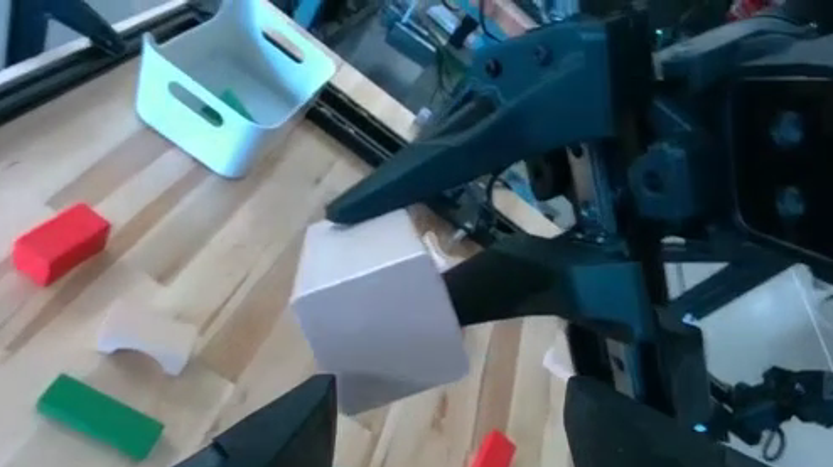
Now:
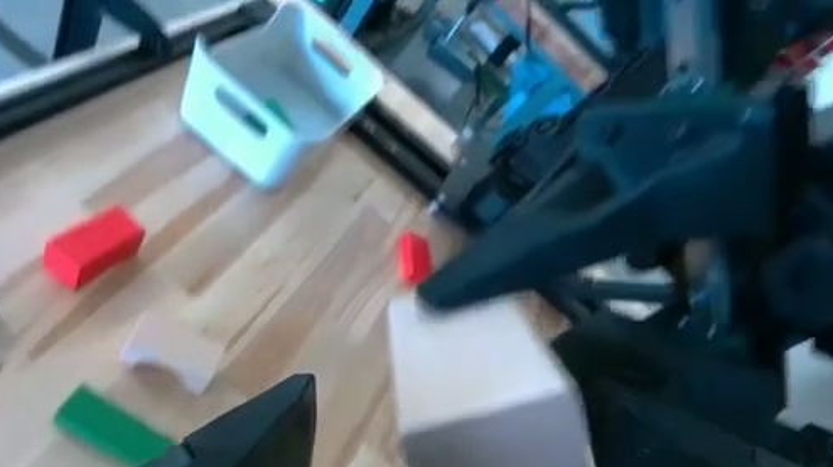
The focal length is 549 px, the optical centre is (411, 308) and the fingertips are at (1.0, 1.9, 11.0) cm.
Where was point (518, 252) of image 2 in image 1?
[410, 169]
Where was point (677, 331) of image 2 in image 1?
[571, 243]
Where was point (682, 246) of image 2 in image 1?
[570, 172]
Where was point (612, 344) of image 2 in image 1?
[516, 259]
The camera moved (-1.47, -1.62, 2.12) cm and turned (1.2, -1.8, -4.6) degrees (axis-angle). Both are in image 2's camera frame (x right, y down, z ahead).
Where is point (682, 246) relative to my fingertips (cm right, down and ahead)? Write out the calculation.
In image 1: (570, 172)
Lens distortion: small
Corrected for the turn = (570, 172) rotated by (-1.2, 1.8, 4.6) degrees = (598, 197)
Disparity in x = 598 - 682 = -84 px
Pixels from centre = 598 - 411 = 187 px
Depth = (focal length * move right - pixels from centre * move ahead) / disparity = (549 * (-1.47) - 187 * 2.12) / (-84) = (-807.03 - 396.44) / (-84) = -1203.47 / (-84) = 14.3 cm
Right of the camera = (x - centre x) * depth / focal length = (682 - 411) * 14.3 / 549 = 7.1 cm
Down from the camera = (y - centre y) * depth / focal length = (246 - 308) * 14.3 / 549 = -1.6 cm
From the fingertips = (right, down, depth) - fingertips = (7.1, -1.6, 14.3) - (1.0, 1.9, 11.0) = (6.1, -3.5, 3.3) cm
Between the fingers? no
